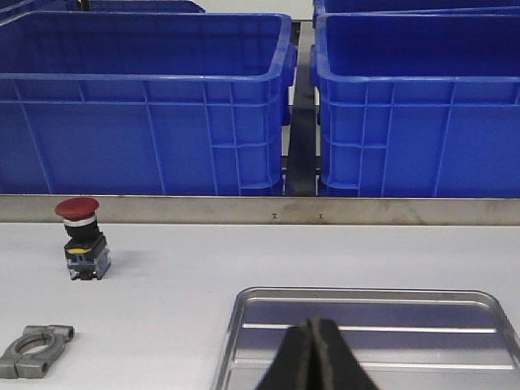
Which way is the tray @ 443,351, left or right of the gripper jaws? I'd say right.
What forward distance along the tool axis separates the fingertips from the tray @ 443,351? Looks like 24 centimeters.
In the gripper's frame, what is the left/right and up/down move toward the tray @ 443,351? Move the gripper 11 centimeters right and 16 centimeters down.
